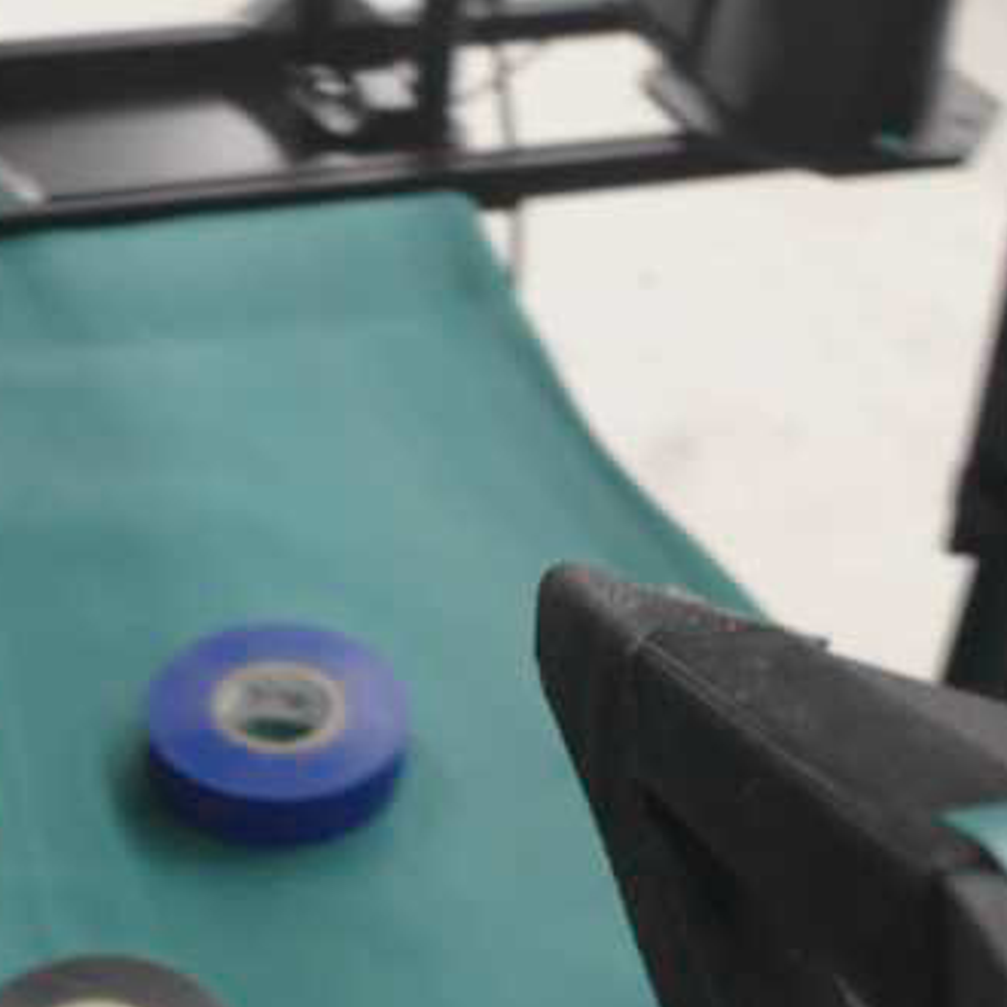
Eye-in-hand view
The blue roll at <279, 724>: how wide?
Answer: 0.071m
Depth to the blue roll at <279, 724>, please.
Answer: 0.569m
